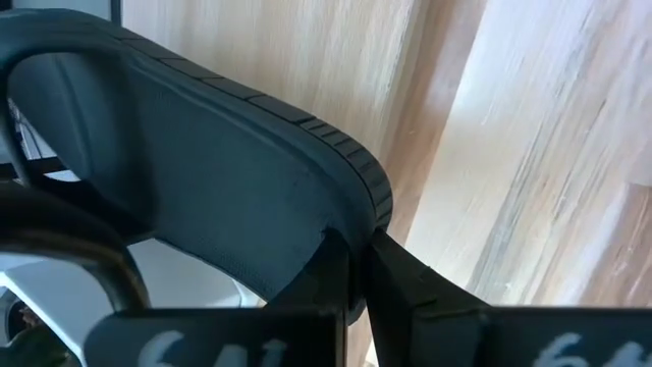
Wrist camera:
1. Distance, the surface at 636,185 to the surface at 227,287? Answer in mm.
264 millimeters
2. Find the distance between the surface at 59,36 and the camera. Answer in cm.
13.2 centimeters
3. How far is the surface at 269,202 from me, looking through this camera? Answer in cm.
12.6 centimeters
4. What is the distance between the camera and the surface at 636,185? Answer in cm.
16.1 centimeters
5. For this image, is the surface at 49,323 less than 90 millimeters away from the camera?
no
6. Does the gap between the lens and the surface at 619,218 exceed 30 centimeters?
no
